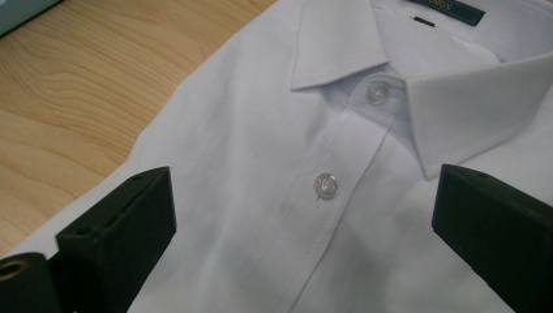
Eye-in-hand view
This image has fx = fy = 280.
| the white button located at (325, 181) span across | 1.0 cm |
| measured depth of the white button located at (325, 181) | 12.5 cm |
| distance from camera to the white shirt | 14.7 cm |
